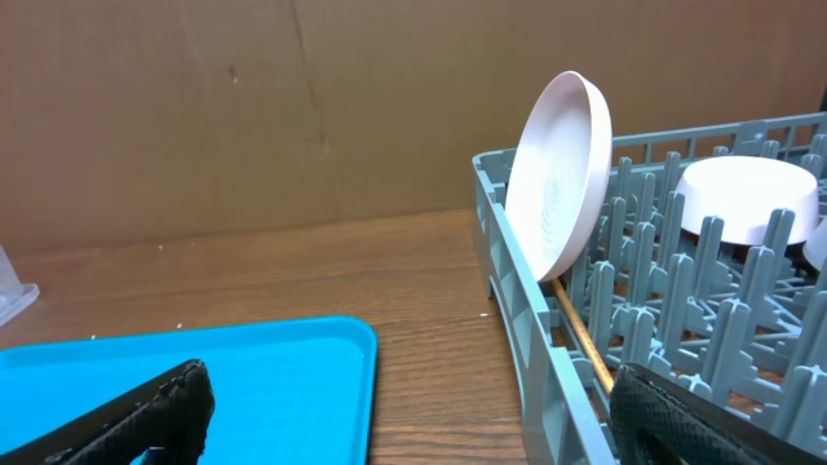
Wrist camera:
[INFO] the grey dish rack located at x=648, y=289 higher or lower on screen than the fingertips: higher
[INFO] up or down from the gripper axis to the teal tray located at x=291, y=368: down
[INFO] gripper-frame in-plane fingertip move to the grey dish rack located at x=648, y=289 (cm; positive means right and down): +20.9, +12.9
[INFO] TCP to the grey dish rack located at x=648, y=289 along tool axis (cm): 24.3
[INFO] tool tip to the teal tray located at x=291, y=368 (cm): 30.3
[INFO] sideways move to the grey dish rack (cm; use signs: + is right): +20.9
